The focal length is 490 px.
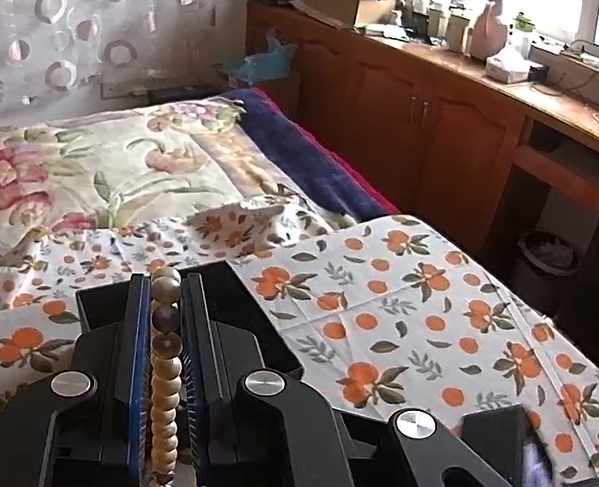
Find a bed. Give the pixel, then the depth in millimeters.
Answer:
[9,183], 989 millimeters

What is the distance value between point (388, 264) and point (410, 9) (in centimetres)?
165.7

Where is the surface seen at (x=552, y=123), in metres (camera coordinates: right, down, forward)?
(0.741, -0.296, 1.228)

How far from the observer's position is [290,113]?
206.7cm

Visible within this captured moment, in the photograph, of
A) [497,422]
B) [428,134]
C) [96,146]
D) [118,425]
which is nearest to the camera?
[118,425]

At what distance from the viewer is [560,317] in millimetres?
1523

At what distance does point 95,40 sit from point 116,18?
5.46 inches

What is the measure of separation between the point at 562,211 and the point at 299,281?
5.073 feet

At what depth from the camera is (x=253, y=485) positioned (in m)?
0.075

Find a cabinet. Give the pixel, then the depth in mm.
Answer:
(444,119), 1540 mm

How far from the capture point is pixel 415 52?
158.3 cm

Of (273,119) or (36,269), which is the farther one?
(273,119)

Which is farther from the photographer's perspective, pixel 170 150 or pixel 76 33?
pixel 76 33

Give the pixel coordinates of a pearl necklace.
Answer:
[164, 389]

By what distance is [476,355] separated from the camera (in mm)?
437

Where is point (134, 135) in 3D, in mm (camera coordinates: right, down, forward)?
(-452, -297, 1263)

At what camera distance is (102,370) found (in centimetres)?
8.4

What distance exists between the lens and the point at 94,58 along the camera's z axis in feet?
6.223

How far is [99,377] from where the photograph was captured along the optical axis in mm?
82

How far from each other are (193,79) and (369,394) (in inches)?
83.03
